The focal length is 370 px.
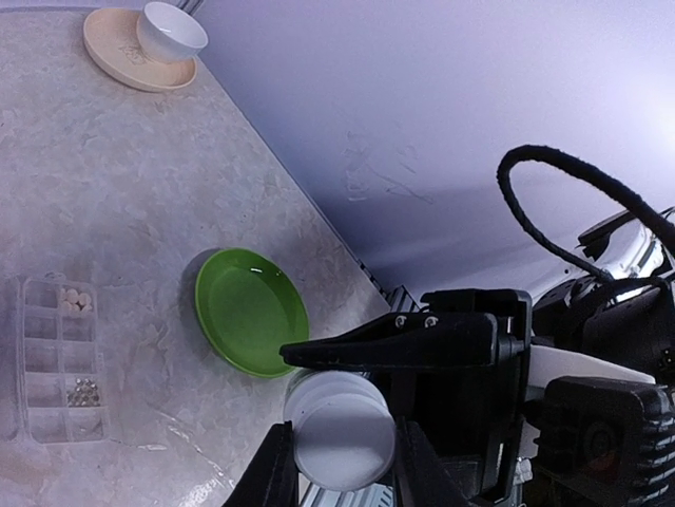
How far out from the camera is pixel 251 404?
34.5 centimetres

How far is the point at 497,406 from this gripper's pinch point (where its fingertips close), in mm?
76

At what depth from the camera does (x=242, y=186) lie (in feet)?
1.67

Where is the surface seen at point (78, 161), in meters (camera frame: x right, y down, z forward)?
(-0.270, -0.097, 0.314)

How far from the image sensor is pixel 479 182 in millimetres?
601

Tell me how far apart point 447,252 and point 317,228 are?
0.816 ft

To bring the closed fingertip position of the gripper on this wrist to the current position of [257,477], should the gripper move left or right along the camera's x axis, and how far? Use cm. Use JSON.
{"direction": "left", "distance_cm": 1.8}

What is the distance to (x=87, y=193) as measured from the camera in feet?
1.01

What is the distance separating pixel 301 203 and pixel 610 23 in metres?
0.61

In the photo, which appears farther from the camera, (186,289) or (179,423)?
(186,289)

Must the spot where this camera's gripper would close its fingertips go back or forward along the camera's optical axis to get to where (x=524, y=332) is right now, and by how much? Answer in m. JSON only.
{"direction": "forward", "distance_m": 0.052}

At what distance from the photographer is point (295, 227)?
558mm

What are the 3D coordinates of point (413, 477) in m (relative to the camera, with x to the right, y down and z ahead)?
(0.016, 0.047, 0.067)

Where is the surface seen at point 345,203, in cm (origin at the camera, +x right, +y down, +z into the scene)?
(1.3, -9.6, 70.3)

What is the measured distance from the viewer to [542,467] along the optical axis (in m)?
0.10

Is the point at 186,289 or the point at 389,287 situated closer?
the point at 186,289

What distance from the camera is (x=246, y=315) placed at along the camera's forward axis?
15.51 inches

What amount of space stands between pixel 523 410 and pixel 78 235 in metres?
0.36

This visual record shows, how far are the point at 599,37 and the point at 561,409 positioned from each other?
2.043 feet

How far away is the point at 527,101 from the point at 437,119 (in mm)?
159

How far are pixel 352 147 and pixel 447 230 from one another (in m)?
0.23

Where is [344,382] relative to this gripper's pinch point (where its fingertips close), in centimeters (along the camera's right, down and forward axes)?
(0.0, -1.4, 0.7)

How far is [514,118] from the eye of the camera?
539 millimetres

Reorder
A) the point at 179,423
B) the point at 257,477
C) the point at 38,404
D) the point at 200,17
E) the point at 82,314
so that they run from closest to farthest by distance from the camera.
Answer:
1. the point at 257,477
2. the point at 38,404
3. the point at 82,314
4. the point at 179,423
5. the point at 200,17

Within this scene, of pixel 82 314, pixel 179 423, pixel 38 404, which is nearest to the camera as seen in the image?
pixel 38 404

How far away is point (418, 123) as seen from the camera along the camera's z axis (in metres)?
0.60
